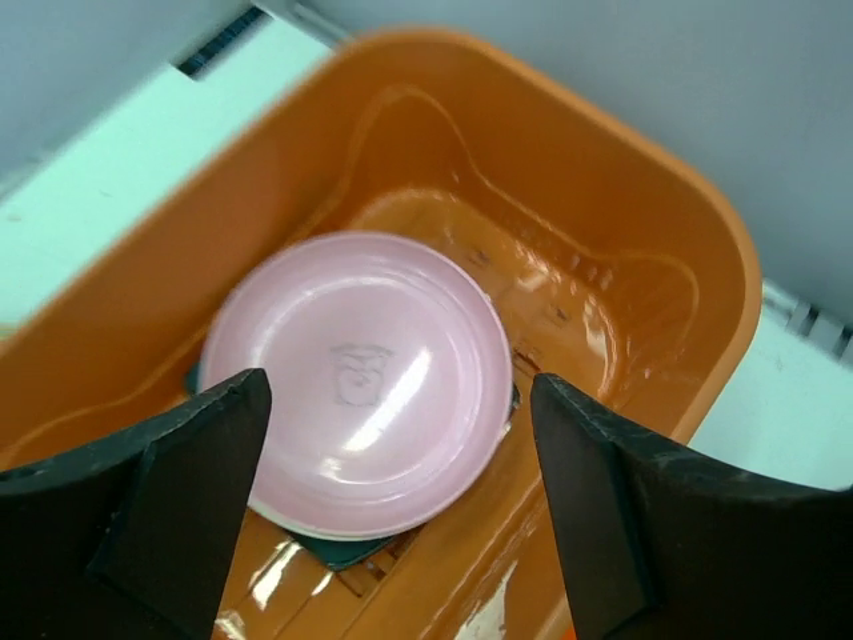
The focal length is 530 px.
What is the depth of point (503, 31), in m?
0.450
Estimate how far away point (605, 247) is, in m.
0.358
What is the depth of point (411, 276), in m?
0.344
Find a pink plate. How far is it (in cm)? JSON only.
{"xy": [377, 340], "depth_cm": 34.2}
